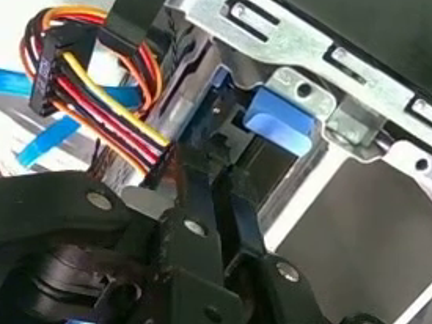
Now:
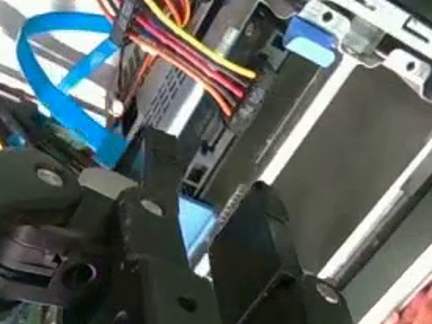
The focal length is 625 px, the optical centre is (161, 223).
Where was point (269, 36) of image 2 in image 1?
[229, 113]
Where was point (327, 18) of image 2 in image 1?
[304, 91]
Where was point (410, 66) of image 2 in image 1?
[421, 165]
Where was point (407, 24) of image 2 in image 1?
[412, 106]
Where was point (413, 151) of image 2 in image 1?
[425, 279]
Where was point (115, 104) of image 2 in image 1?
hidden
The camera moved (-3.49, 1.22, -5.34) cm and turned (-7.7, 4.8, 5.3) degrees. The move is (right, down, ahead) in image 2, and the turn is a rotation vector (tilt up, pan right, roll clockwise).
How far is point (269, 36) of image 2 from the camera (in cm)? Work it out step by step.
Same point in image 1: (229, 113)
Lens distortion: small
Corrected for the turn = (229, 113) rotated by (7.7, -4.8, -5.3) degrees = (163, 21)
Parallax in x = 163 - 269 = -106 px
Pixels from centre = 163 - 161 = 2 px
Depth = (focal length * move right - pixels from centre * move ahead) / parallax = (625 * (-3.49) - 2 * (-5.34)) / (-106) = (-2181.25 - (-10.68)) / (-106) = -2170.57 / (-106) = 20.5 cm
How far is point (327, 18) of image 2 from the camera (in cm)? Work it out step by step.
Same point in image 1: (304, 91)
Lens distortion: small
Corrected for the turn = (304, 91) rotated by (7.7, -4.8, -5.3) degrees = (237, -8)
Parallax in x = 237 - 327 = -90 px
Pixels from centre = 237 - 161 = 76 px
Depth = (focal length * move right - pixels from centre * move ahead) / parallax = (625 * (-3.49) - 76 * (-5.34)) / (-90) = (-2181.25 - (-405.84)) / (-90) = -1775.41 / (-90) = 19.7 cm
